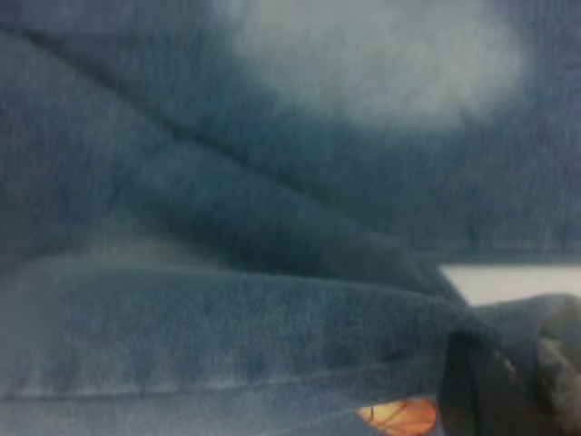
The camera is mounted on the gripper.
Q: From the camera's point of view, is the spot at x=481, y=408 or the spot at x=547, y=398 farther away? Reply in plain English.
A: Between the spot at x=547, y=398 and the spot at x=481, y=408, the object deeper in the scene is the spot at x=547, y=398.
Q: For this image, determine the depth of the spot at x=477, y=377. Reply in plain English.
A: Measured from the camera, the spot at x=477, y=377 is 4.0 inches away.
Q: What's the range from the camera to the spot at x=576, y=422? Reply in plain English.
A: The spot at x=576, y=422 appears at a camera distance of 4.1 inches.
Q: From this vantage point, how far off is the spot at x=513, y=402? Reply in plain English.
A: Seen from the camera, the spot at x=513, y=402 lies at a depth of 3.7 inches.
